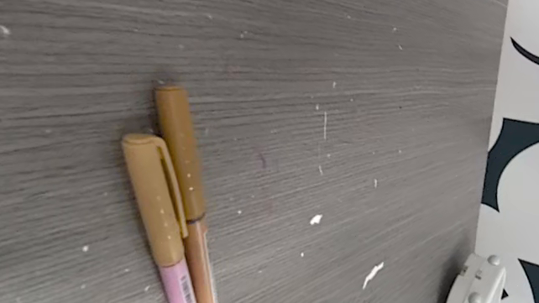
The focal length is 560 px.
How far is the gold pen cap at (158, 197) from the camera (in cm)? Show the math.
Physical span ≈ 5.8 cm
Opposite edges: (140, 133), (177, 262)
Apparent span = sqrt((177 - 140)^2 + (262 - 133)^2) = 134 px
Distance = focal length * physical span / apparent span = 560 * 5.8 / 134 = 24.2 cm
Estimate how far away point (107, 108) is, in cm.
21.9
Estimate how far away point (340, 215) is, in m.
0.388
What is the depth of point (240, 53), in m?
0.278
